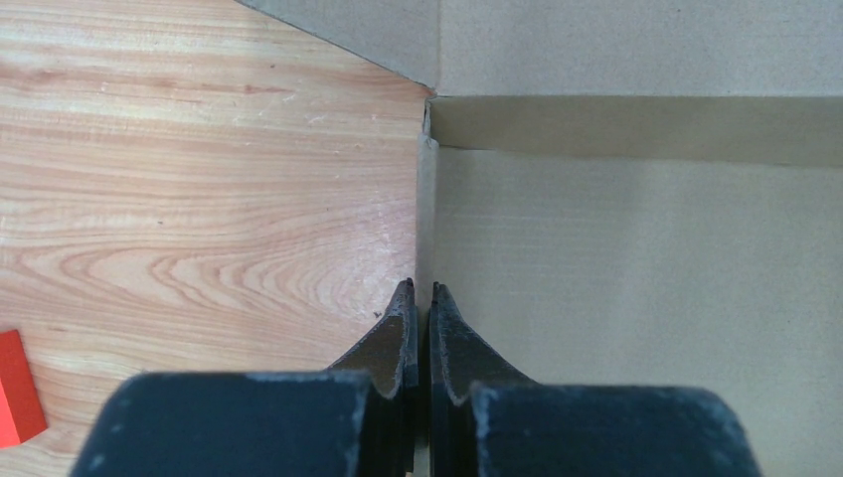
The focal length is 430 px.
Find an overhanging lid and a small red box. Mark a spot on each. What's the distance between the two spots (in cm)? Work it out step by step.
Overhanging lid: pixel (472, 47), depth ≈ 11.7 cm
Small red box: pixel (22, 412), depth ≈ 19.4 cm
Gap in the image plane ≈ 23.7 cm
Depth gap = 19.4 − 11.7 = 7.7 cm
Straight-line distance = √(gap in the image plane² + depth gap²) = √(23.7² + 7.7²) = 24.9 cm
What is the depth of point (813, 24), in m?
0.111
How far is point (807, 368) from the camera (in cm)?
17.7
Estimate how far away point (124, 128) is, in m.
0.187
